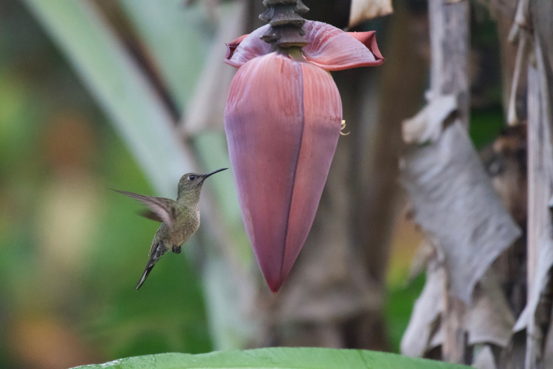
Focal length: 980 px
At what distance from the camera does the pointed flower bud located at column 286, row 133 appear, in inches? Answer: 26.0 in
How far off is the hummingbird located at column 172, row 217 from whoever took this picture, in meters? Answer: 0.811 m
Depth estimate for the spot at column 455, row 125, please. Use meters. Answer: 1.160 m
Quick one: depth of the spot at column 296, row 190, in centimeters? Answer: 67.7 cm
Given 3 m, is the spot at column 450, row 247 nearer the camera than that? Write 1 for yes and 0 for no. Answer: 1
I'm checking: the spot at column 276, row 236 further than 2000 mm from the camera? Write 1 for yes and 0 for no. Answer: 0
